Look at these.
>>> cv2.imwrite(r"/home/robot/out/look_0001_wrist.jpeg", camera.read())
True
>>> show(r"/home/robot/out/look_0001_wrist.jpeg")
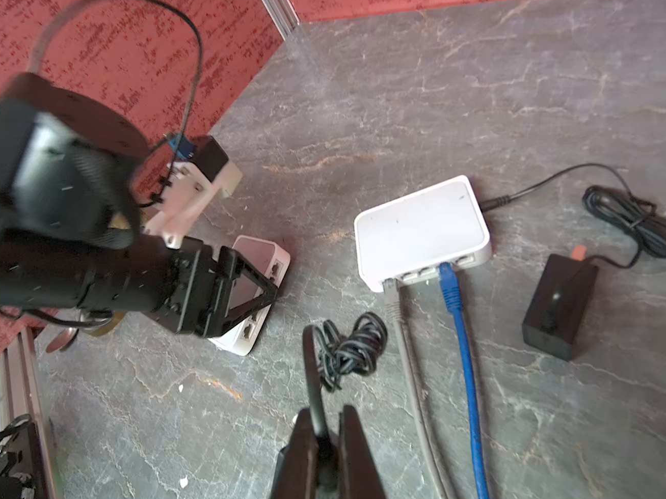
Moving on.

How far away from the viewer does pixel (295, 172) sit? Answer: Approximately 43.6 centimetres
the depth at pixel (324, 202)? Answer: Approximately 38.5 centimetres
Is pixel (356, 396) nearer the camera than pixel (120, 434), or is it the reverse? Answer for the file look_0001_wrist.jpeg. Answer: Pixel (356, 396)
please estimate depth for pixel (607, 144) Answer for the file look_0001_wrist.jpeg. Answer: Approximately 27.2 centimetres
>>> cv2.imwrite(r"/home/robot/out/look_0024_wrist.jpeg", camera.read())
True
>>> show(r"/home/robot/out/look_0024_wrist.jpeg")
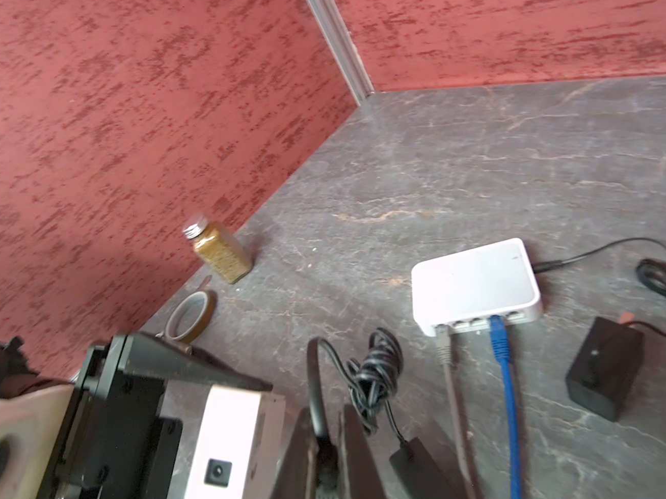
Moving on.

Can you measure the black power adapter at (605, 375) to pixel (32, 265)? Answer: Approximately 76.0 centimetres
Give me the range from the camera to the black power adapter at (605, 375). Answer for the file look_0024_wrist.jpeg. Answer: Approximately 21.9 centimetres
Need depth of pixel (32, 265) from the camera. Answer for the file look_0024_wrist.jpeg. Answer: Approximately 56.6 centimetres
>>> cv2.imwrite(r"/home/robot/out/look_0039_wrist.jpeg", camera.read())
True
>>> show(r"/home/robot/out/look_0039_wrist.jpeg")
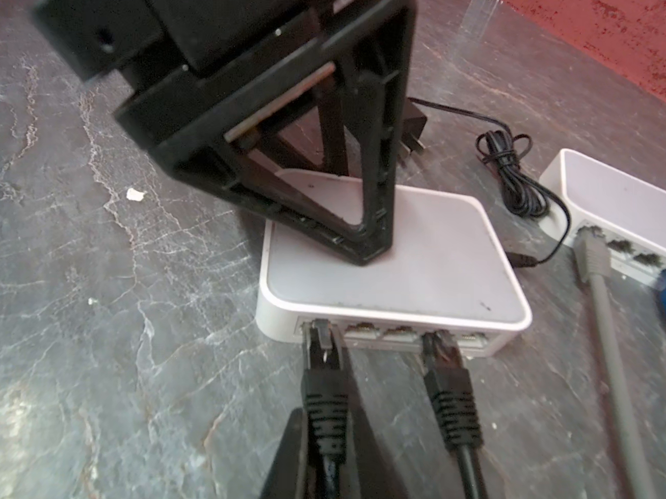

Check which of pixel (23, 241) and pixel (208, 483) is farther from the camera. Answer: Pixel (23, 241)
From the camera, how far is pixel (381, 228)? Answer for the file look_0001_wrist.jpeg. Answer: Approximately 30.3 centimetres
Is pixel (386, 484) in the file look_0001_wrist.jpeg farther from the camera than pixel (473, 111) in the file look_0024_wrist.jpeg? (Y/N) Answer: N
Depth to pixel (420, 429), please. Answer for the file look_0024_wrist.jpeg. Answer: Approximately 28.7 centimetres
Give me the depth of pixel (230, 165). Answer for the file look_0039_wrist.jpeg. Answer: Approximately 8.1 centimetres
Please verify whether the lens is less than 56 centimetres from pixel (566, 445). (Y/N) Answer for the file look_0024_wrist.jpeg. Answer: Y
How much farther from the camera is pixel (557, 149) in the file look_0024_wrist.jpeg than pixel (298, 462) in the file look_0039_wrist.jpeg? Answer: 31.9 centimetres
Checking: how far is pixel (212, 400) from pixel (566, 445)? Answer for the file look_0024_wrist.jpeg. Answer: Approximately 23.1 centimetres
